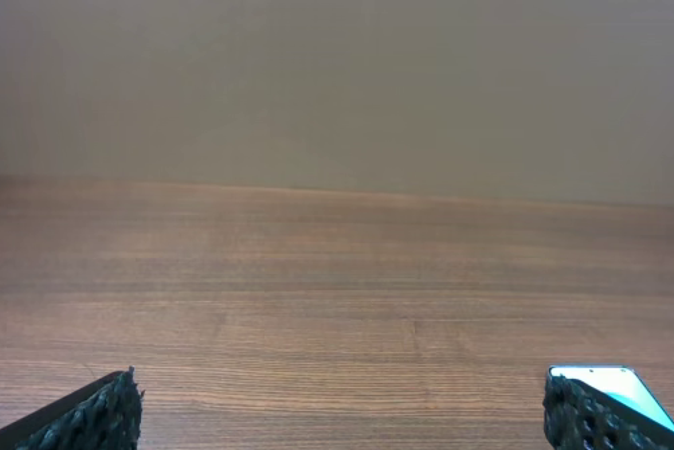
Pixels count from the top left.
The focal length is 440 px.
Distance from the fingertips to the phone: 31.5 centimetres.
